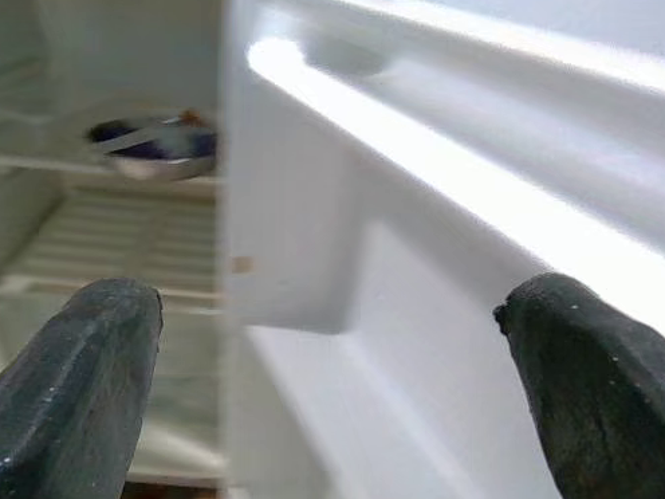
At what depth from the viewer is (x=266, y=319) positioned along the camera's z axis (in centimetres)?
40.6

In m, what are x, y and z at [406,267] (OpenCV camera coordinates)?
(0.041, 0.010, 0.305)

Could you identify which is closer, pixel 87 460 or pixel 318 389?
pixel 87 460

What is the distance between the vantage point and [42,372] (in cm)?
6.3

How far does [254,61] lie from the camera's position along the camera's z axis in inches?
11.60

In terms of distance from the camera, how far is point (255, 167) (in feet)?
1.17

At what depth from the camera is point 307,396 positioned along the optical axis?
345 mm

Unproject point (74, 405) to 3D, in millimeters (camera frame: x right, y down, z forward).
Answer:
(-31, 18, 61)

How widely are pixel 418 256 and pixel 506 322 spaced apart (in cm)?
18.7

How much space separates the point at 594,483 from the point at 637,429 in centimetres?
1.4

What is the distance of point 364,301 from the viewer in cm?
35.5

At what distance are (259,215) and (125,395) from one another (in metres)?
0.30

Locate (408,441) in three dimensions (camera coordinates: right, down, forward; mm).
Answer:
(43, 111, 309)

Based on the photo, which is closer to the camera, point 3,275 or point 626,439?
point 626,439

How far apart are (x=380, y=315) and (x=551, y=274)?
0.24 m

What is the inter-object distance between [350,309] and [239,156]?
0.13 meters

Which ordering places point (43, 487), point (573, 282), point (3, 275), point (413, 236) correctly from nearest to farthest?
point (43, 487), point (573, 282), point (413, 236), point (3, 275)

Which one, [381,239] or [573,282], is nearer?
[573,282]

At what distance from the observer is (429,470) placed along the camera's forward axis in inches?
11.43

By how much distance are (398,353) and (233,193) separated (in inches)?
5.97

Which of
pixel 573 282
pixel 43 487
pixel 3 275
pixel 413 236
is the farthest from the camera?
pixel 3 275

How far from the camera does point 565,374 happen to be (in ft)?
0.27

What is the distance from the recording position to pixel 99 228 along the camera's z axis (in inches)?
29.69
